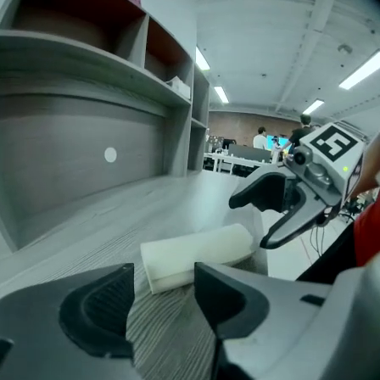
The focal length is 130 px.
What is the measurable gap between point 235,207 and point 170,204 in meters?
0.180

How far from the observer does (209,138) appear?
107.15 inches

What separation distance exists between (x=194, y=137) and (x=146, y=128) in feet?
1.232

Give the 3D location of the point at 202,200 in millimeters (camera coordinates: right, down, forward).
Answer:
(39, 31, 382)

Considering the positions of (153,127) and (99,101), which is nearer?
(99,101)

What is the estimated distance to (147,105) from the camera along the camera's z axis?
1.435 ft

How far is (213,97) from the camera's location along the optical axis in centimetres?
398.8

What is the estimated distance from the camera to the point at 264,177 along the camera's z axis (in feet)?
0.632

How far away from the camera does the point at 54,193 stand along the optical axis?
0.699 ft

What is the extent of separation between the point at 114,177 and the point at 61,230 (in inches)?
10.49

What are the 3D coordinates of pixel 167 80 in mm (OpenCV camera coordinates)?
(-82, -520, 496)

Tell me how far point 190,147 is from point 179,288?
0.803 metres

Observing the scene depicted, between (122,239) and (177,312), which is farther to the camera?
(122,239)

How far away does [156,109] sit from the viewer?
0.488 m

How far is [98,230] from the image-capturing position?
18.7 centimetres

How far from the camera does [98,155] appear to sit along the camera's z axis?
12.65 inches

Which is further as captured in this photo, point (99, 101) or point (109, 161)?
point (109, 161)
